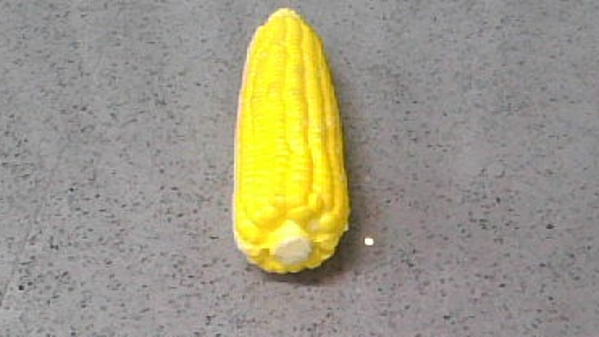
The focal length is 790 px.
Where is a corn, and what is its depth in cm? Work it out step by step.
Location: (288, 181)
Endpoints: (236, 140), (341, 140)
Apparent size = 341 - 236 = 105 px
True size ≈ 4.6 cm
Distance = focal length · true size / apparent size = 790 · 4.6 / 105 = 34.6 cm
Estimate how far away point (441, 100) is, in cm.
42.9
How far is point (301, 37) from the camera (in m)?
0.400
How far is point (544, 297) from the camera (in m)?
0.335
